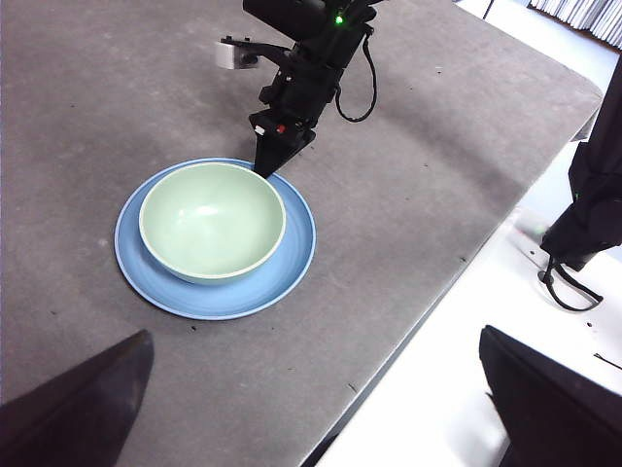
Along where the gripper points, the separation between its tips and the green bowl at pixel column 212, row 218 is 0.368 m.
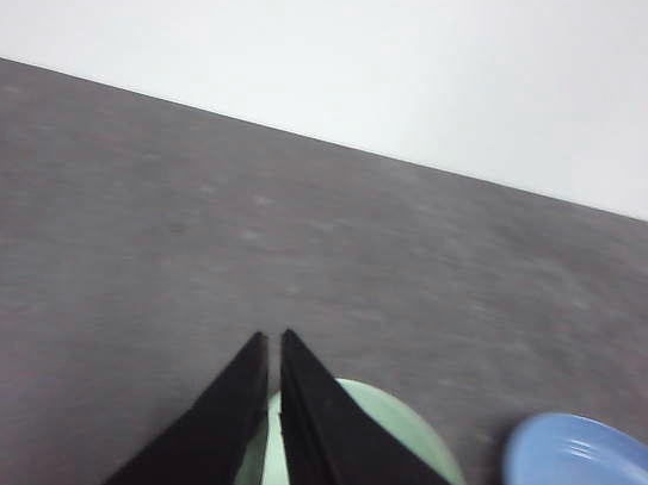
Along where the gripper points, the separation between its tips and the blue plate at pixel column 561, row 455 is 0.252 m.
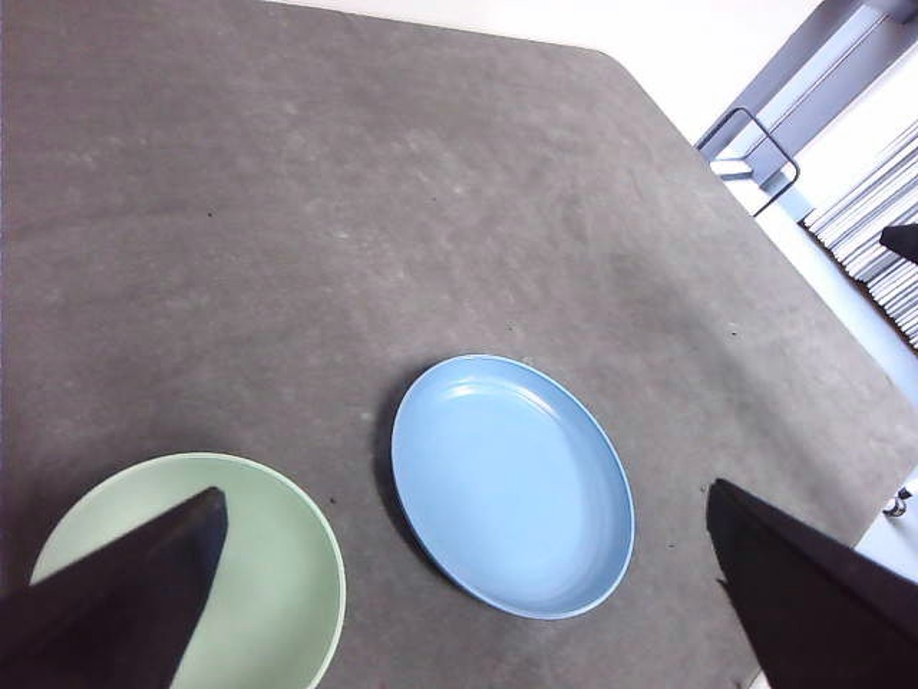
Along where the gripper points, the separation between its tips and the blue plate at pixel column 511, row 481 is 0.315 m.
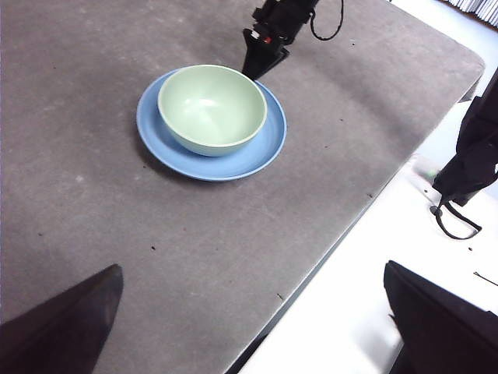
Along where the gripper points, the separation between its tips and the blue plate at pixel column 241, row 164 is 0.377 m.
